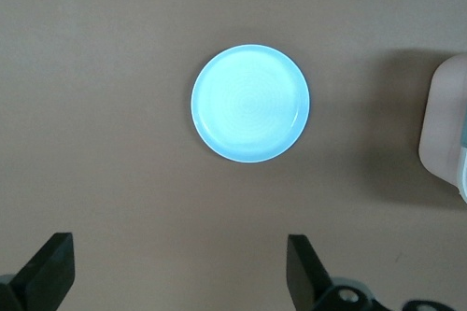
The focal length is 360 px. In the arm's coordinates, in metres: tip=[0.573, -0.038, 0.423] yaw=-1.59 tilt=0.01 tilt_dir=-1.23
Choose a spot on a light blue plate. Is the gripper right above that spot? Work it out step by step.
Light blue plate: pixel (250, 94)
Going straight down, the gripper lands at: (194, 133)
Offset right in the picture ≈ 0.091 m
Offset up in the picture ≈ 0.062 m
Picture right, in the arm's axes = (cos(yaw), sin(yaw)) = (cos(-1.59), sin(-1.59)) = (-0.019, -1.000)
Picture up, in the arm's axes = (-sin(yaw), cos(yaw)) = (1.000, -0.019)
Move = offset right × picture right + offset up × picture up = 0.091 × (-0.019, -1.000) + 0.062 × (1.000, -0.019) = (0.060, -0.092) m
Goal = tip + move = (0.573, -0.038) + (0.060, -0.092) = (0.633, -0.130) m
Length of the move = √(0.060² + (-0.092)²) = 0.110 m
Lined up (within 0.02 m)? 0.110 ≥ 0.02, so no
